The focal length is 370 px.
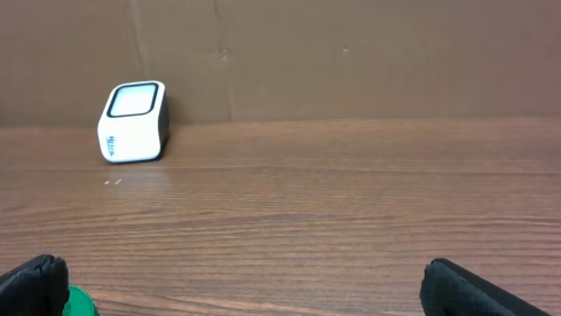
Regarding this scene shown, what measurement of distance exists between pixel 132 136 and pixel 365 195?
325 mm

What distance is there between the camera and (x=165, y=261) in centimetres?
35.6

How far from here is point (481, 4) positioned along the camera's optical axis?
0.518 m

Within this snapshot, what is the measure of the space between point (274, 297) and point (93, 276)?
174 mm

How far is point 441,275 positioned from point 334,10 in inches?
20.23

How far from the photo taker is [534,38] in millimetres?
533

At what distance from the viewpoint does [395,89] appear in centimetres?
59.0

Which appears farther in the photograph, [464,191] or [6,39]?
[6,39]

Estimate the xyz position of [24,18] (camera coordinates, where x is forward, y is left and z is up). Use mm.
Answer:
(603, 453, 246)

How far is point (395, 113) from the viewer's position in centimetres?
60.9

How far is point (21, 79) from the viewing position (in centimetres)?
66.5

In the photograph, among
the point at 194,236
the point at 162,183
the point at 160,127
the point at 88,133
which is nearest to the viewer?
the point at 194,236

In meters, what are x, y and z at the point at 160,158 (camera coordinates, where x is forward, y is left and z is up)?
(0.542, 0.179, -0.001)

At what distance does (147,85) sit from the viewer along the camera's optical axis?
0.577m

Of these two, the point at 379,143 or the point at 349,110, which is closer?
the point at 379,143

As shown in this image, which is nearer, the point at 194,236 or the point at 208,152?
the point at 194,236

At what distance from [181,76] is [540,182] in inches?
20.49

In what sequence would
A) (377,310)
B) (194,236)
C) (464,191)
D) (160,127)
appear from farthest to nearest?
(160,127), (464,191), (194,236), (377,310)

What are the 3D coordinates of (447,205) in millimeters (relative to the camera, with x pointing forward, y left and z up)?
(412, -175, -50)

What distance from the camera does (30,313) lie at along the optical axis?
7.7cm

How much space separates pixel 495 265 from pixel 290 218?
0.614 feet

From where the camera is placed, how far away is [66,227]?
1.343 ft

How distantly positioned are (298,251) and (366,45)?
0.345 metres
